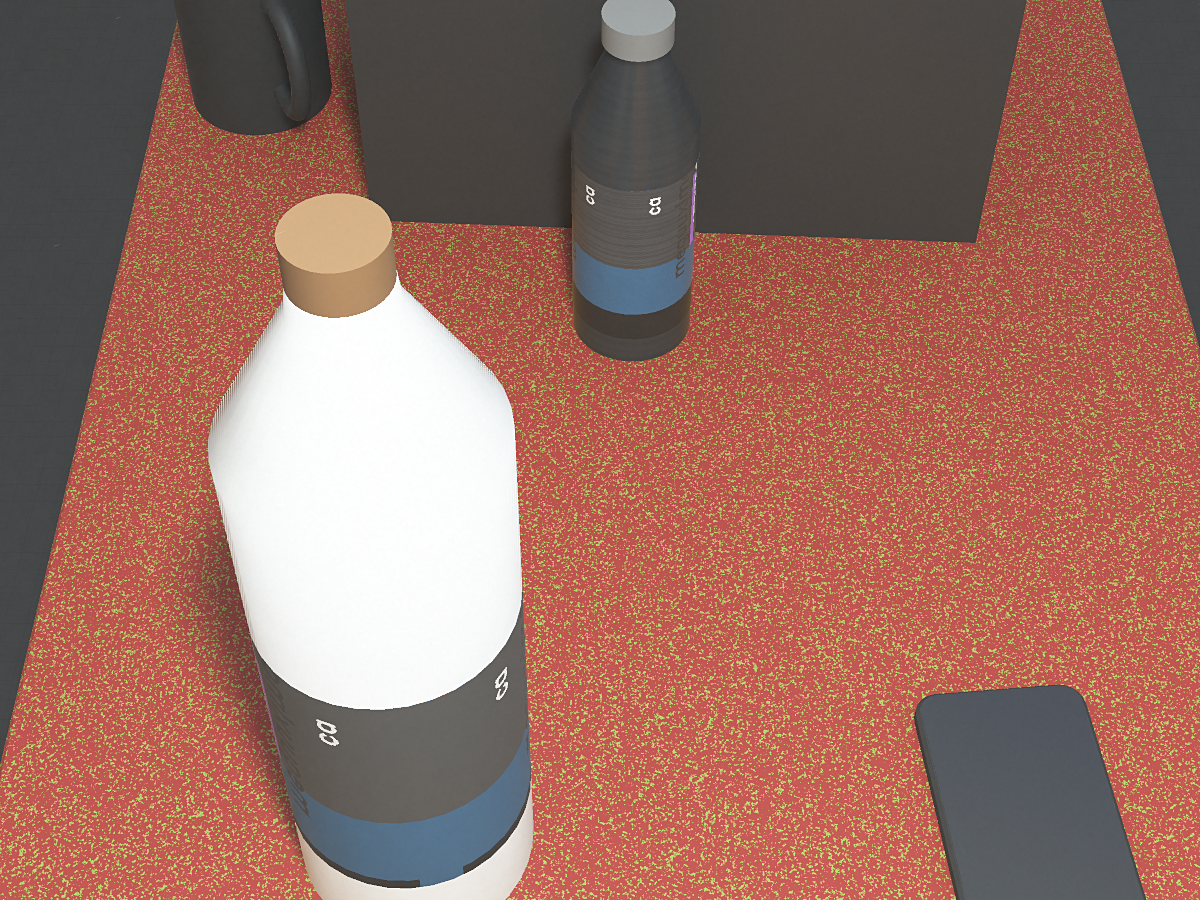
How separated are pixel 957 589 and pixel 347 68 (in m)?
0.451

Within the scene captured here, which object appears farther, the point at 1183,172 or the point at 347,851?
the point at 1183,172

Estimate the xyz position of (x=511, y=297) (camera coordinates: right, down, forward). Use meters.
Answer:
(-0.043, -0.073, 0.909)

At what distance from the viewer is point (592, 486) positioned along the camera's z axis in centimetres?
83.3

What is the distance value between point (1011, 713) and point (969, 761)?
0.029 meters

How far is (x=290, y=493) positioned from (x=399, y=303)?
2.38 inches

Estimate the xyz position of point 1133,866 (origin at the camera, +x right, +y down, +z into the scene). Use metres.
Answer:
(0.199, 0.155, 0.704)

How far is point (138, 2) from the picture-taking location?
6.800ft

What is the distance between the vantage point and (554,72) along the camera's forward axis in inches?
34.15

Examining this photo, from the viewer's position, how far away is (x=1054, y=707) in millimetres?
749

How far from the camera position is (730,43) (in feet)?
2.789

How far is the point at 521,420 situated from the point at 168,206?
231mm

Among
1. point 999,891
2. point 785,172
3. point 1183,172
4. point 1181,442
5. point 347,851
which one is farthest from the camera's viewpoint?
point 1183,172

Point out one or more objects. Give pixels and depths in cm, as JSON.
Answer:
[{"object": "mug", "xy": [255, 62], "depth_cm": 95.1}]

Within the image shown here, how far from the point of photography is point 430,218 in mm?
941

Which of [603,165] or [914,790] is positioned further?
[603,165]

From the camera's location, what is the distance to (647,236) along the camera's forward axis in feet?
2.696

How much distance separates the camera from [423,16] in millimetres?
847
